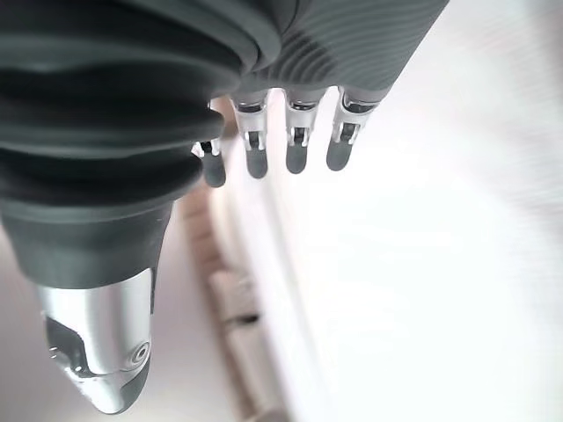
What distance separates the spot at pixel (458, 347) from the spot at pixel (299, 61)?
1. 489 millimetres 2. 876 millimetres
1

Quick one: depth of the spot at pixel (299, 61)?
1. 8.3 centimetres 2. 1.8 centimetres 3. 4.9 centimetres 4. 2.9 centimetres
1

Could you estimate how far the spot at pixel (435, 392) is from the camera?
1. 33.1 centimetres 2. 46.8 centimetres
2

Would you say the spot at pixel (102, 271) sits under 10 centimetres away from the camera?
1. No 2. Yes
2

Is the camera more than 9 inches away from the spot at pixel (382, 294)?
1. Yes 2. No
1

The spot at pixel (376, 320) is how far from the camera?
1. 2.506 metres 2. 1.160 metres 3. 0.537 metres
3

